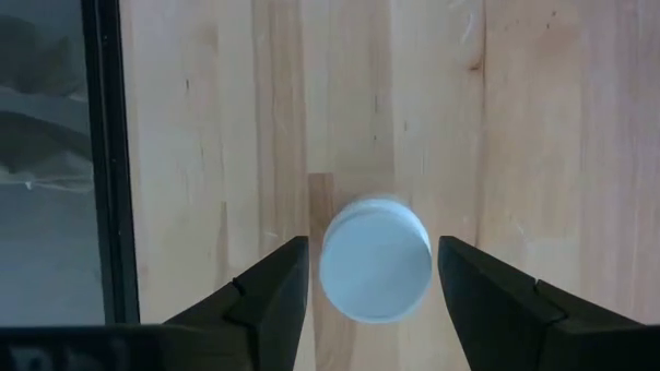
From the tips of the fingers, how far forward along the approach axis is the dark metal rail?
8.6 cm
Need depth of the pill bottle from the camera.
10.4 cm
Tell me how to nudge the arm so it's aiming right at the dark metal rail.
14.0 cm left, 0.6 cm up
